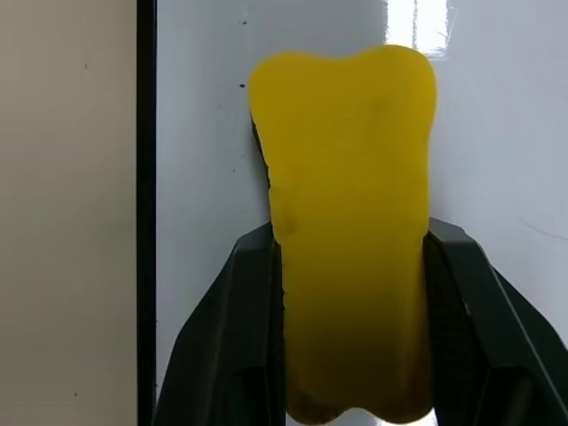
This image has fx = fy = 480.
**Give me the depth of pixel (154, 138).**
0.101 metres

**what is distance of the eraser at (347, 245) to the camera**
0.082 metres

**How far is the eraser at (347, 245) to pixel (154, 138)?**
0.048 metres

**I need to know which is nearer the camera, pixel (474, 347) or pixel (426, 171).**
pixel (474, 347)

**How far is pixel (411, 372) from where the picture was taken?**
0.081 metres

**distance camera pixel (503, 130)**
0.103 metres

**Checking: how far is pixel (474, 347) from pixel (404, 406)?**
0.023 metres

